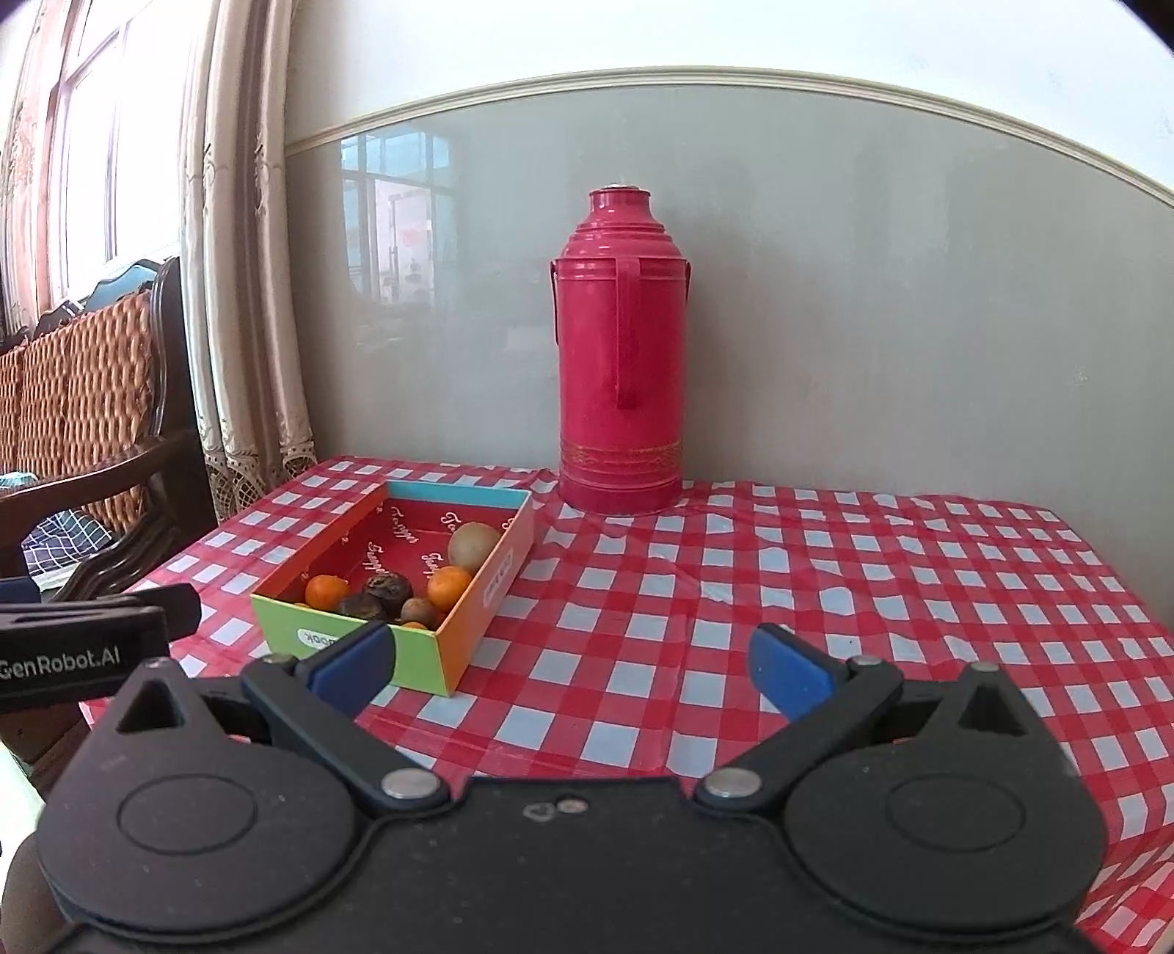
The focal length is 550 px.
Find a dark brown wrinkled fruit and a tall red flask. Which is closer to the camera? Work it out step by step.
Dark brown wrinkled fruit: at (360, 604), depth ≈ 40.5 cm
Tall red flask: at (621, 276), depth ≈ 47.8 cm
Depths: 40.5 < 47.8
Closer to the camera: dark brown wrinkled fruit
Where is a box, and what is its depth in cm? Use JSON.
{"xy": [401, 528], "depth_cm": 57.3}
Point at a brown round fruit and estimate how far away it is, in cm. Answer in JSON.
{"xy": [475, 541], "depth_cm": 46.8}
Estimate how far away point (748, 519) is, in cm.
58.8
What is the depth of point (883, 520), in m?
0.572
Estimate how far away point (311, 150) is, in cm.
68.8
